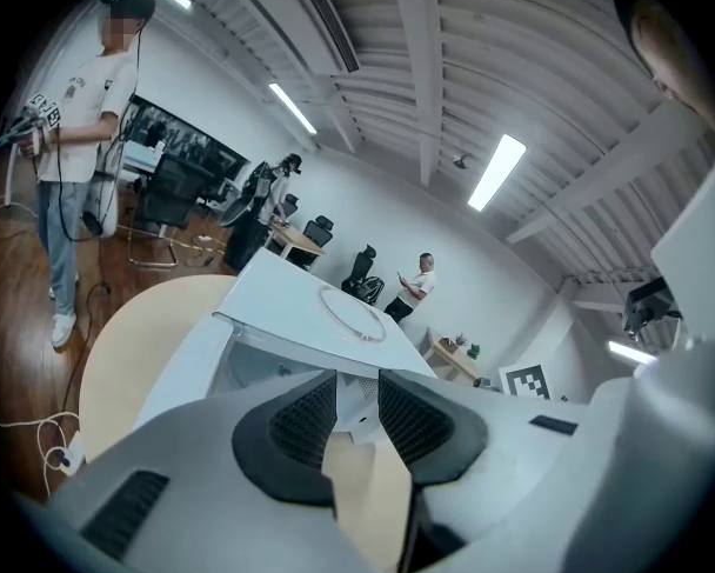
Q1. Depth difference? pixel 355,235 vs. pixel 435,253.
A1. 0.44 meters

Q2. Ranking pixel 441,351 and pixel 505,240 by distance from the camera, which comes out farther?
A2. Pixel 505,240

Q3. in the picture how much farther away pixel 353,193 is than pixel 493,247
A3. 0.77 meters

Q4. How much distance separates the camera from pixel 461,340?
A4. 2.45 meters

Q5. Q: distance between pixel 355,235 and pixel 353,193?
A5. 0.89 meters

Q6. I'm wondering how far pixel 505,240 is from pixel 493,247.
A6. 0.24 meters

